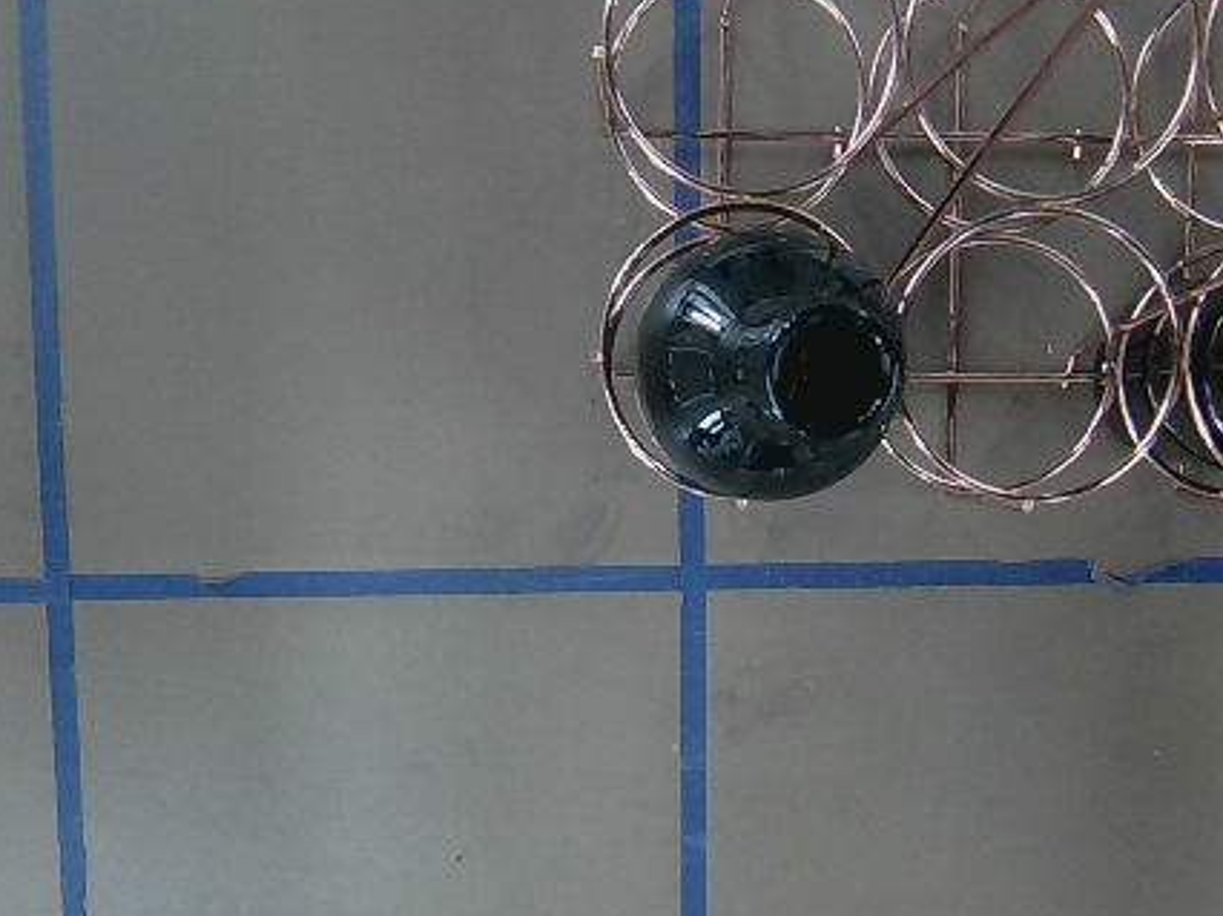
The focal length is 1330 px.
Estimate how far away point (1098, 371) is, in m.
0.491
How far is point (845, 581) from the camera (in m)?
0.505
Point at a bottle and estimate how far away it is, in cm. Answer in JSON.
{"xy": [770, 340], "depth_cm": 25.0}
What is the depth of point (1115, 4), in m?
0.484
